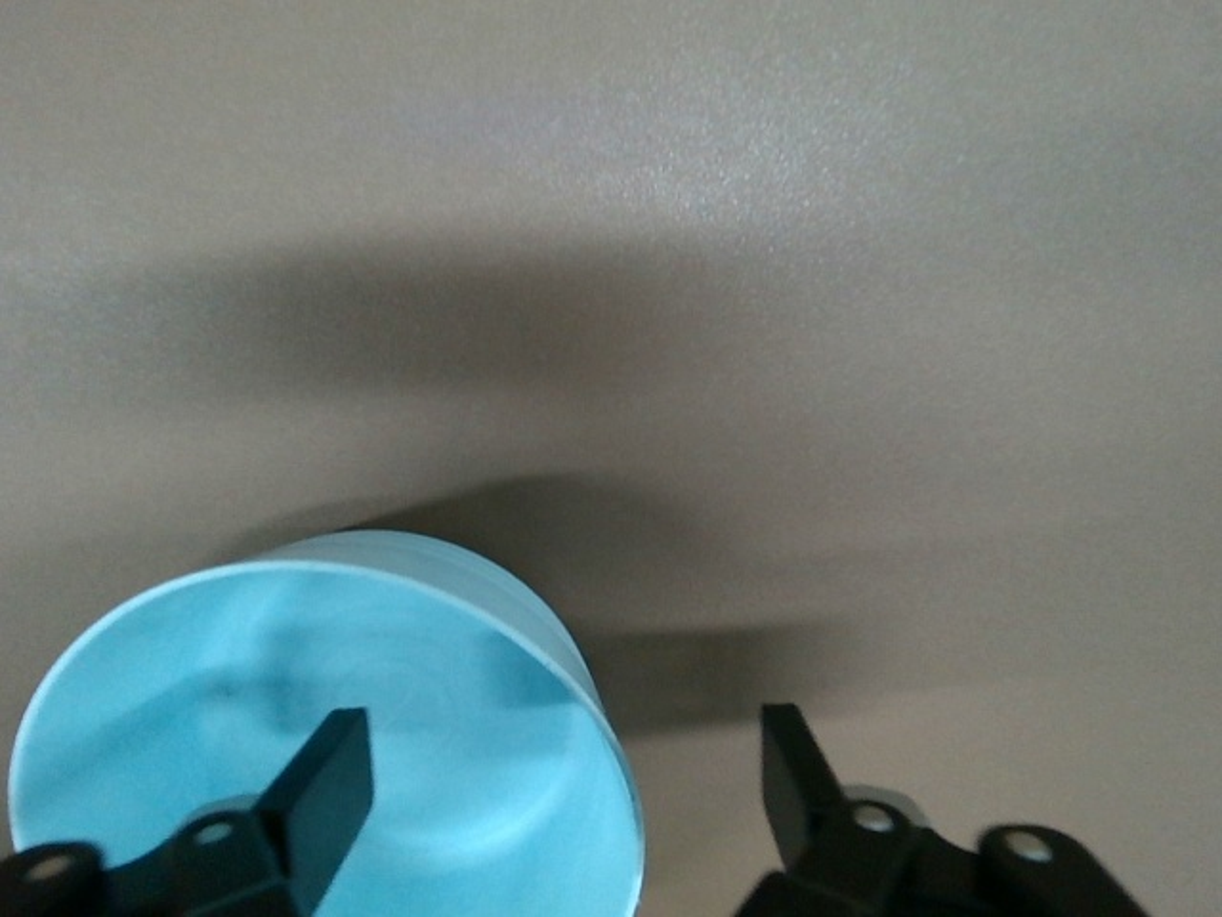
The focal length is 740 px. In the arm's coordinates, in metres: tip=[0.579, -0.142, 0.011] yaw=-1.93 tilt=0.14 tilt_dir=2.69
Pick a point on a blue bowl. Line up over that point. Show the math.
Blue bowl: at (184, 698)
Going straight down, the gripper lands at: (572, 684)
Error right in the image ≈ -0.092 m
Error up in the image ≈ 0.002 m
Image right, in the arm's axes = (cos(yaw), sin(yaw)) = (cos(-1.93), sin(-1.93)) = (-0.352, -0.936)
Image up, in the arm's axes = (-sin(yaw), cos(yaw)) = (0.936, -0.352)
Move = error right × image right + error up × image up = -0.092 × (-0.352, -0.936) + 0.002 × (0.936, -0.352) = (0.034, 0.085) m
Target = tip + move = (0.579, -0.142) + (0.034, 0.085) = (0.613, -0.057) m
Distance to move = √(0.034² + 0.085²) = 0.092 m
Lined up already (within 0.02 m)? 0.092 ≥ 0.02, so no
